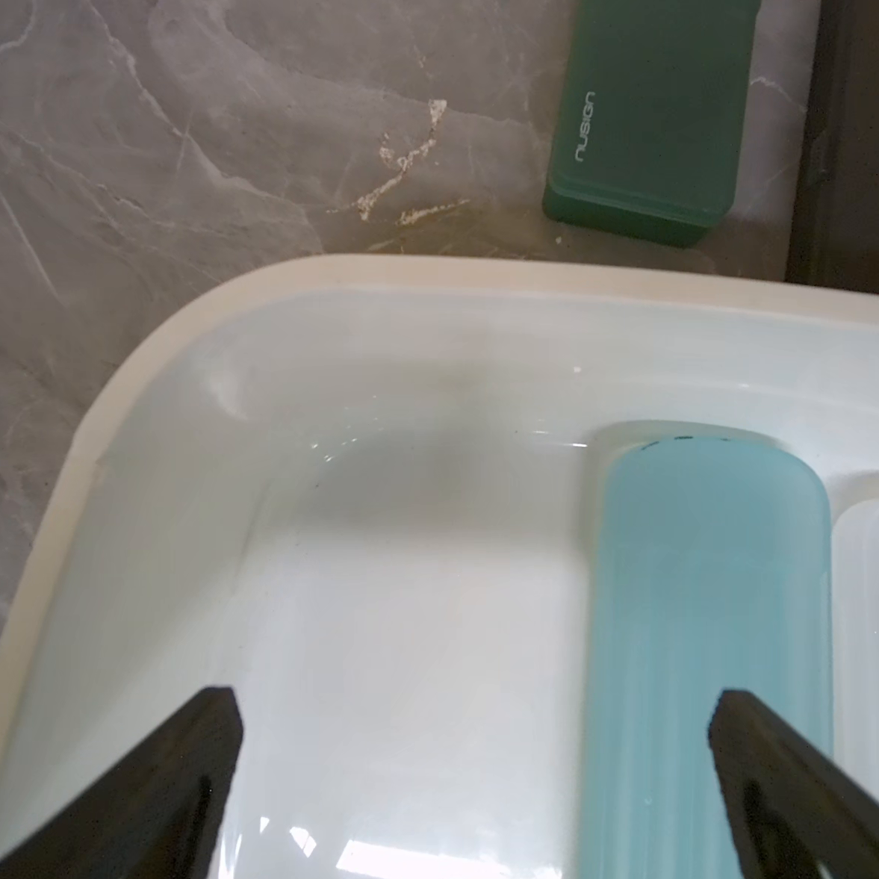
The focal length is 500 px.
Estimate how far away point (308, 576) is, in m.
0.183
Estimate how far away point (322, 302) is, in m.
0.118
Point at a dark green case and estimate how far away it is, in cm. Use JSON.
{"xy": [659, 66], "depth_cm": 19.2}
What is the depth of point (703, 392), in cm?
15.2
